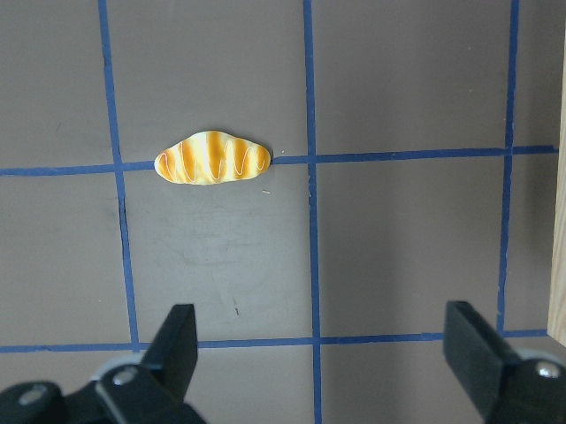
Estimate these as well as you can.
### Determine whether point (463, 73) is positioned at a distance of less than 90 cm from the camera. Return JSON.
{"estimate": true}

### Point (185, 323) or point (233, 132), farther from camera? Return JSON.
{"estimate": "point (233, 132)"}

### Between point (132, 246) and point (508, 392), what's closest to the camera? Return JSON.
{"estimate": "point (508, 392)"}

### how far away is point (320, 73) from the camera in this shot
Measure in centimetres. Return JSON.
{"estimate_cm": 48.8}

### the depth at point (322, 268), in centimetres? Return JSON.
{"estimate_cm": 52.7}

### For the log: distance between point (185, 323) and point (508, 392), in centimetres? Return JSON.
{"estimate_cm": 9.0}

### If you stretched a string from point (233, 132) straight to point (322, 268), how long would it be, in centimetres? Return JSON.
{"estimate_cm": 20.2}

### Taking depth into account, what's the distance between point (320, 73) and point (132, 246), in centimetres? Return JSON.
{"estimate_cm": 31.7}

